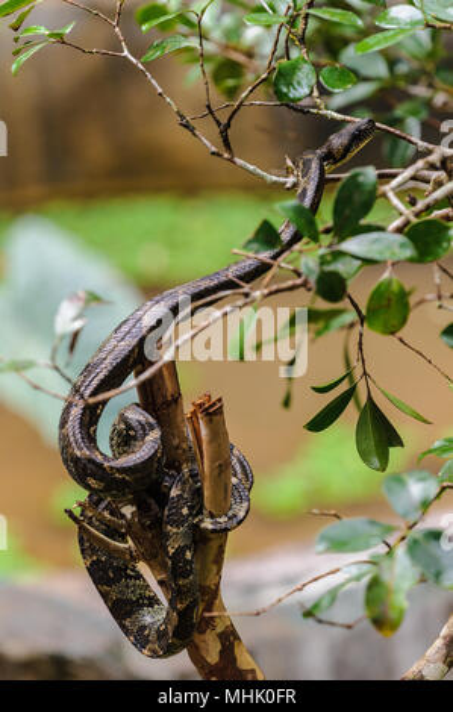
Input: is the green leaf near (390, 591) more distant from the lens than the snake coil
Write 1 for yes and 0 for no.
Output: 0
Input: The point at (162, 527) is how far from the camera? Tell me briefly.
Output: Its depth is about 1.091 meters.
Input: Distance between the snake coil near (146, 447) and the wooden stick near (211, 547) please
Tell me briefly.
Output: Just about 0.118 meters.
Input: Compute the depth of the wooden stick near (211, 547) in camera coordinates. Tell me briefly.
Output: That's 1.121 meters.
